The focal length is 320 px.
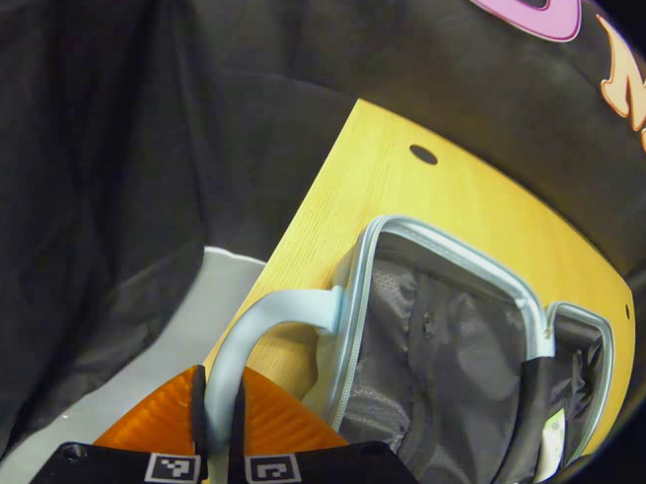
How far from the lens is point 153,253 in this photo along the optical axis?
710 mm

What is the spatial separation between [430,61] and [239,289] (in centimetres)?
92.6

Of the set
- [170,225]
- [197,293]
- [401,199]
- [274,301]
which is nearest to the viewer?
[274,301]

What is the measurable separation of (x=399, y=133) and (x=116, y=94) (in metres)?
0.487

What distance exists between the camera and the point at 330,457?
0.067 metres

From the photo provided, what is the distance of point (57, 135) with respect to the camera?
0.288 m

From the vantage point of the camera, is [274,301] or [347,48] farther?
[347,48]

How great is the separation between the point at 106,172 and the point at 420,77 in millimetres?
608

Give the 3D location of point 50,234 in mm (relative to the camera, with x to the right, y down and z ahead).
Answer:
(-411, -14, 352)

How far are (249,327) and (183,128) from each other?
62.6cm

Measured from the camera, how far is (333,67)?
1.717ft

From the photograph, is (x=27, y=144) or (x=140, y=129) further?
(x=140, y=129)

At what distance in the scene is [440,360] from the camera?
0.760 feet

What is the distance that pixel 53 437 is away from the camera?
18.87 inches

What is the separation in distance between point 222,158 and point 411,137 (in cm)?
45.5

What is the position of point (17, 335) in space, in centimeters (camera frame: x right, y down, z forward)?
(-49.5, 19.2, 32.1)

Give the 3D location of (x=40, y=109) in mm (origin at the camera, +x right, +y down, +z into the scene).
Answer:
(-325, -194, 236)

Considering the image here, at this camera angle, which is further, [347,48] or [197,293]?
[197,293]

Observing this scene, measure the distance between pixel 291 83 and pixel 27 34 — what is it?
48.7cm

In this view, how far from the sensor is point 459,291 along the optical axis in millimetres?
275

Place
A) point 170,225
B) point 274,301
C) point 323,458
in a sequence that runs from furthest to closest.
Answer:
point 170,225
point 274,301
point 323,458

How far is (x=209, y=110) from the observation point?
1.985 ft

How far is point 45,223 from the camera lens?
33.2cm
